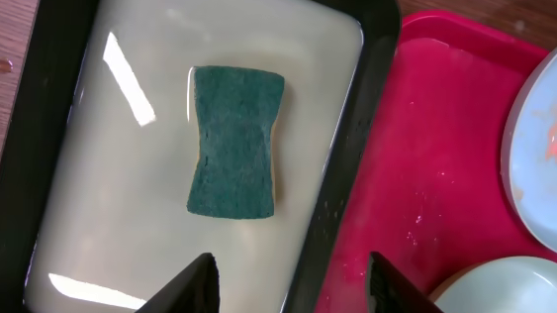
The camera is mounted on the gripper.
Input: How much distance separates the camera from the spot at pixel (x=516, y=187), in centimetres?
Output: ~23.3 centimetres.
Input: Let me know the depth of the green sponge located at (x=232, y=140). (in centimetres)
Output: ~19.1 centimetres.
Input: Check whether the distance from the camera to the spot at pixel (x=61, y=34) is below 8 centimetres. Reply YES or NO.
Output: NO.
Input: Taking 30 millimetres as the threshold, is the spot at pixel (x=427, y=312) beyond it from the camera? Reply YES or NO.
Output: YES.
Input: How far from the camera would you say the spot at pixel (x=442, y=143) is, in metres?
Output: ~0.232 metres.
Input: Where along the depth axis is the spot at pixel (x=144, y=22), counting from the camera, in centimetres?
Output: ~20.7 centimetres.
